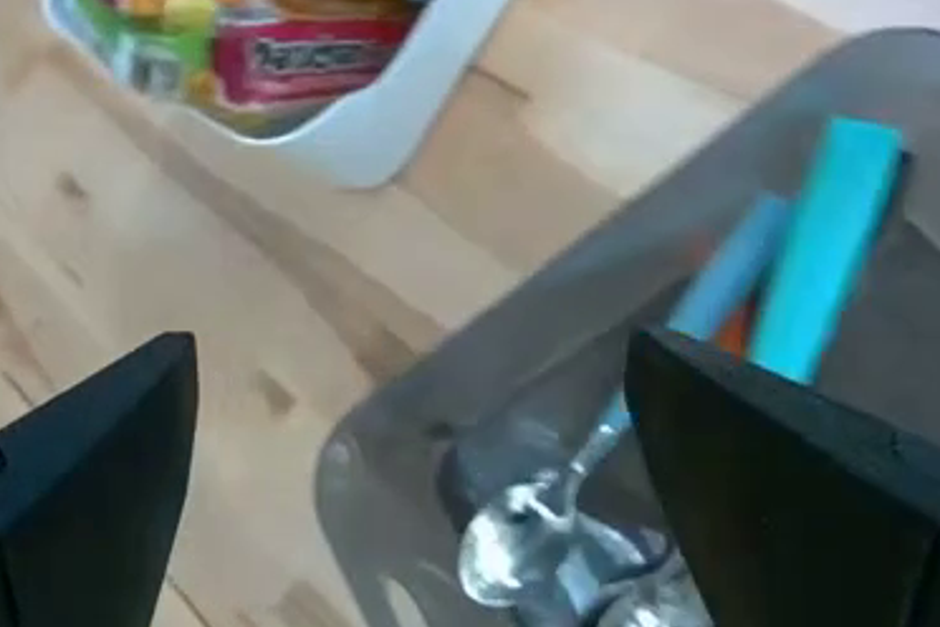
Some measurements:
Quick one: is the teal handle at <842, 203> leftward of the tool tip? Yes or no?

no

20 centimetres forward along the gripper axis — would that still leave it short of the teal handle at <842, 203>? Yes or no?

no

